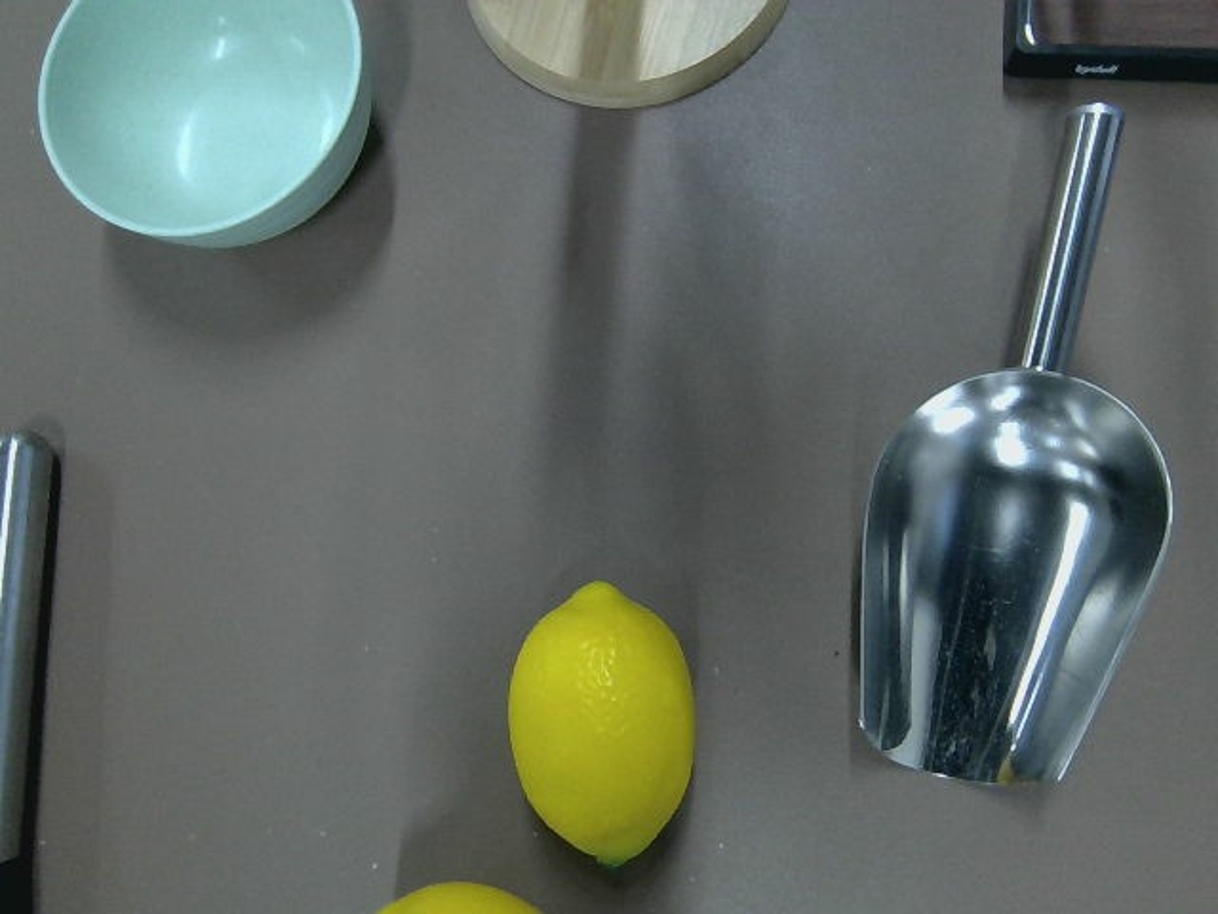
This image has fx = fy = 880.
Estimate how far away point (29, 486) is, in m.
0.369
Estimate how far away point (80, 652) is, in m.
0.371
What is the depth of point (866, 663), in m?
0.323
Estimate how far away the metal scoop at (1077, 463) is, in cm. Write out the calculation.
True size ≈ 8.5 cm
Edge pixels: (926, 402), (1170, 501)
Size in pixels = √((1170 - 926)² + (501 - 402)²) = 263 px
Depth = focal length × true size / size in pixels = 880 × 8.5 / 263 = 28.4 cm
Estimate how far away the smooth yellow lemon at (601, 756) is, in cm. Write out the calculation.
True size ≈ 9.1 cm
Edge pixels: (601, 583), (601, 861)
Size in pixels = 861 - 583 = 278 px
Depth = focal length × true size / size in pixels = 880 × 9.1 / 278 = 28.8 cm
